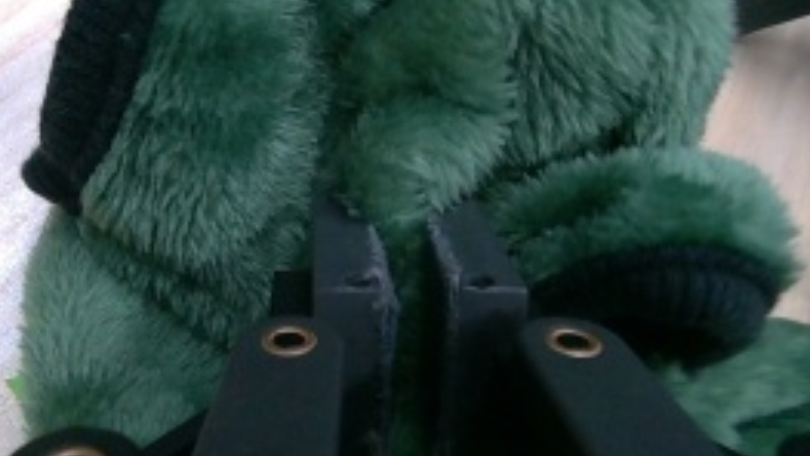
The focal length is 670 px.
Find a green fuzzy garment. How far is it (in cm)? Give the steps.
Pixel: (435, 41)
Endpoints: (26, 311), (710, 105)
Size in the image = sqrt((710 - 26)^2 + (311 - 105)^2) = 714 px
Real size ≈ 10.1 cm
Depth = focal length * real size / size in the image = 670 * 10.1 / 714 = 9.5 cm
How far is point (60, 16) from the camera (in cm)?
14.0
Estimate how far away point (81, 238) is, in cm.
9.7
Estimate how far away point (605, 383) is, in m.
0.066
